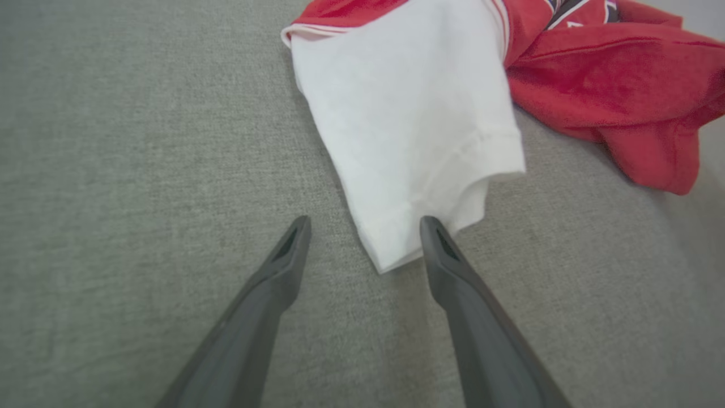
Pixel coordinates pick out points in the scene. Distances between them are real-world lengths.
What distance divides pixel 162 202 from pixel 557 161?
186 millimetres

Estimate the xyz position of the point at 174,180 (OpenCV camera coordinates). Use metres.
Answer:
(-0.063, -0.005, 0.093)

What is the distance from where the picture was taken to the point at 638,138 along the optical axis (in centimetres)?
15.0

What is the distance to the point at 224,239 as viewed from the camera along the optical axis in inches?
3.46

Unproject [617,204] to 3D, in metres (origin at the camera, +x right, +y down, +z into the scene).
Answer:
(0.142, 0.004, 0.146)

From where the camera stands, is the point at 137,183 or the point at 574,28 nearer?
the point at 137,183

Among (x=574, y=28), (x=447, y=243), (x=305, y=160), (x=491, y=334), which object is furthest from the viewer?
(x=574, y=28)

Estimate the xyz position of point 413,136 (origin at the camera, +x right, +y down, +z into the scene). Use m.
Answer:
(0.020, -0.021, 0.099)

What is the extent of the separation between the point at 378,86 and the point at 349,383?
0.10 m

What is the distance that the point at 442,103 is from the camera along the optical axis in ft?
0.30

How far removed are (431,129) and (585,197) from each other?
0.11 meters

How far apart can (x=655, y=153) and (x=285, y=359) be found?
0.712 ft

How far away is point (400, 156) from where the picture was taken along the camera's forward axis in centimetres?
10.1

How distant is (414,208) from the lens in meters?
0.10

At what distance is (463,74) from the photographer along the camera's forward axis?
0.09m

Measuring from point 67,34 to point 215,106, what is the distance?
3.32 inches

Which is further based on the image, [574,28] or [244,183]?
[574,28]

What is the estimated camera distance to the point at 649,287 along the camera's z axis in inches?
4.90

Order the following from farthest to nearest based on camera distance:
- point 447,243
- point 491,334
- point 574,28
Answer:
point 574,28 → point 447,243 → point 491,334

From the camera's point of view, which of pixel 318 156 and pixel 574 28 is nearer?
pixel 318 156

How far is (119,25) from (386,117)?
0.14 m

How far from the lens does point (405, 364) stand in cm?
8.4

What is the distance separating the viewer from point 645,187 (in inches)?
6.36
